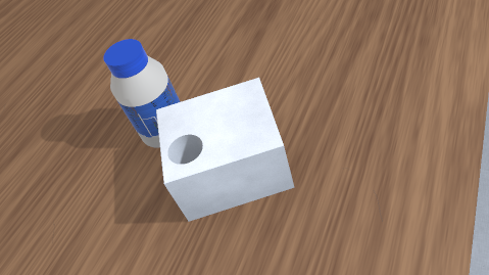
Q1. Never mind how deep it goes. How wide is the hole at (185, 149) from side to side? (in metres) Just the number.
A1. 0.025

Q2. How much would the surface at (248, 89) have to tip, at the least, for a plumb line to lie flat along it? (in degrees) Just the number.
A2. 90

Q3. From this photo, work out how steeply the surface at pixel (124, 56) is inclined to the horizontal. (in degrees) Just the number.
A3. 0

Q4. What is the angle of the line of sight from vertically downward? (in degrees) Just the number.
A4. 40

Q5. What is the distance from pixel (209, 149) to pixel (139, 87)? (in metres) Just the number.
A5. 0.080

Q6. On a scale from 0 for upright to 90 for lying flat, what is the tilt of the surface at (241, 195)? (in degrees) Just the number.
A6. 0

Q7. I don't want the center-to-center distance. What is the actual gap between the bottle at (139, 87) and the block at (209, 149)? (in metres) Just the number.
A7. 0.010

